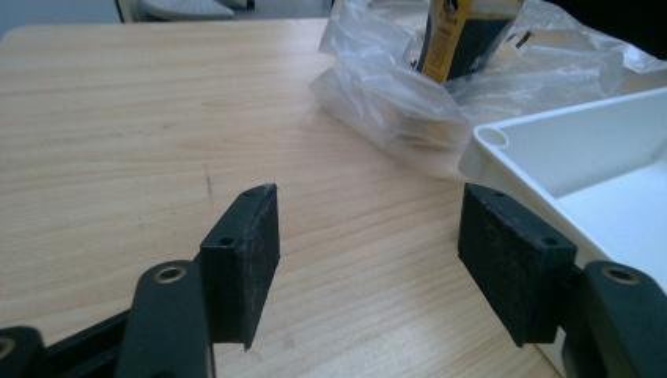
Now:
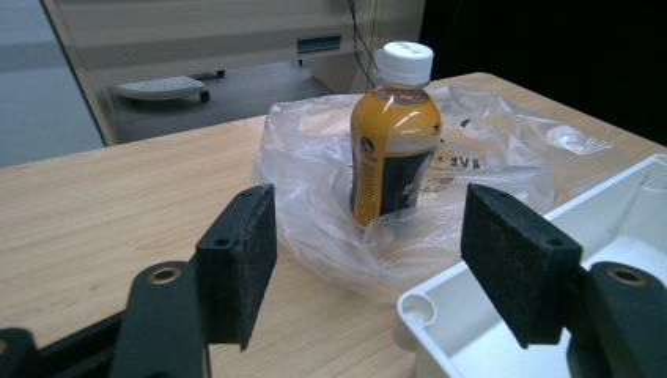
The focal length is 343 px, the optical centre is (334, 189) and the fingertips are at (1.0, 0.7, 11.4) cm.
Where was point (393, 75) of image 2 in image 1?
out of view
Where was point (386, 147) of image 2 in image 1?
[470, 6]
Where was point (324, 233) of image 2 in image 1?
[402, 78]
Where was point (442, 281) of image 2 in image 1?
[514, 123]
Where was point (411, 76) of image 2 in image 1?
out of view
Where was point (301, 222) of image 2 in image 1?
[378, 71]
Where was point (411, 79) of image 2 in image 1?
out of view
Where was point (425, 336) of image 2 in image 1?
[500, 153]
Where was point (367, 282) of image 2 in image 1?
[440, 121]
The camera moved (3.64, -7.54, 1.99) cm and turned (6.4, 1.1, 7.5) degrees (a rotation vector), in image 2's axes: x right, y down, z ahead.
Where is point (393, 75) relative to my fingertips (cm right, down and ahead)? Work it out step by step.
Match in image 1: out of view, so can't triangulate
Depth by eye ≈ 19.6 cm
Right of the camera = (x - centre x) · depth / focal length = (393 - 334) · 19.6 / 343 = 3.4 cm
Down from the camera = (y - centre y) · depth / focal length = (75 - 189) · 19.6 / 343 = -6.5 cm
From the fingertips = (right, down, depth) - fingertips = (3.4, -6.5, 19.6) - (1.0, 0.7, 11.4) = (2.4, -7.2, 8.2) cm
Between the fingers? no
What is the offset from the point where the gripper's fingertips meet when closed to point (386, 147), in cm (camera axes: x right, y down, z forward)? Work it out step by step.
Match in image 1: (470, 6)
Lens distortion: small
Without the rotation = (470, 6) rotated by (-6.4, -1.1, -7.5) degrees = (434, 39)
Parallax in y = 39 - 147 = -108 px
Pixels from centre = 39 - 189 = -150 px
Depth = (focal length · move down - pixels from centre · move ahead) / parallax = (343 · (-7.54) - (-150) · 1.99) / (-108) = (-2586.22 - (-298.5)) / (-108) = -2287.72 / (-108) = 21.2 cm
Right of the camera = (x - centre x) · depth / focal length = (386 - 334) · 21.2 / 343 = 3.2 cm
Down from the camera = (y - centre y) · depth / focal length = (147 - 189) · 21.2 / 343 = -2.6 cm
From the fingertips = (right, down, depth) - fingertips = (3.2, -2.6, 21.2) - (1.0, 0.7, 11.4) = (2.2, -3.3, 9.8) cm
Between the fingers? no
